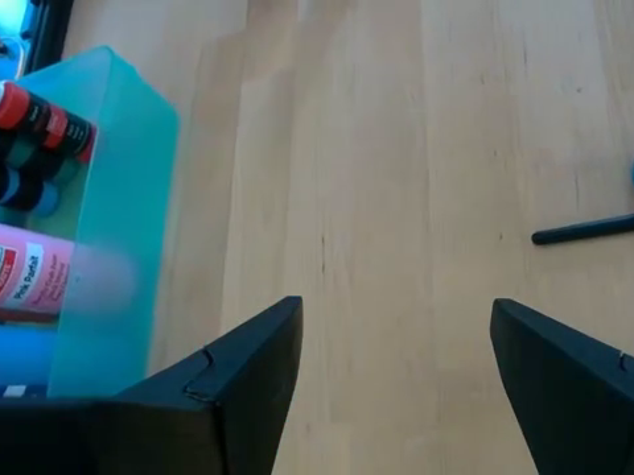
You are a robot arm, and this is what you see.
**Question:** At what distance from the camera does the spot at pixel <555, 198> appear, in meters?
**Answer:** Estimated at 0.202m.

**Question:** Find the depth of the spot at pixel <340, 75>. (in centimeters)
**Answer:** 28.7cm, roughly.

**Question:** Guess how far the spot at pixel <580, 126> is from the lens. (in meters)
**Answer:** Its depth is about 0.205m.

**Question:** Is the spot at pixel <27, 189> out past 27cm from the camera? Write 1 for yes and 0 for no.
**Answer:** 1

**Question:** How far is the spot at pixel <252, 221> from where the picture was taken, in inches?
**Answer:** About 11.5in.

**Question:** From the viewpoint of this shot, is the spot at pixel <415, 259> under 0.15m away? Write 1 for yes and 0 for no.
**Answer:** 0

